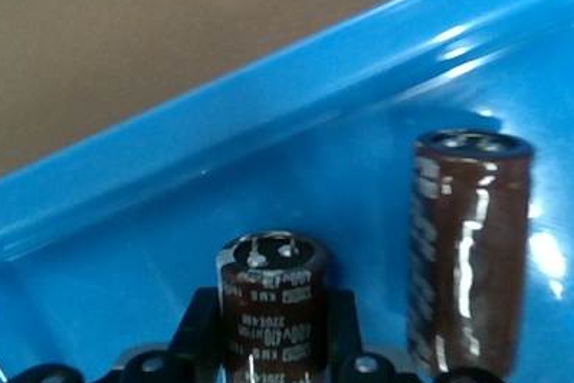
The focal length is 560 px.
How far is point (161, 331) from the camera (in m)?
0.17
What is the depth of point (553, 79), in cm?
14.7
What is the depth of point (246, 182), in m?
0.16
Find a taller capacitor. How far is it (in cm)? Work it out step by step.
Pixel: (466, 254)
Opposite edges: (412, 252), (527, 255)
Size in the image = sqrt((527 - 412)^2 + (255 - 252)^2) = 115 px
Physical size: about 2.8 cm
Distance from the camera = focal length * physical size / size in the image = 560 * 2.8 / 115 = 13.6 cm
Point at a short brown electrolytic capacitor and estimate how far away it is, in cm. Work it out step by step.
Pixel: (269, 326)
Opposite edges: (222, 334), (327, 331)
Size in the image = sqrt((327 - 222)^2 + (334 - 331)^2) = 105 px
Physical size: about 2.7 cm
Distance from the camera = focal length * physical size / size in the image = 560 * 2.7 / 105 = 14.4 cm
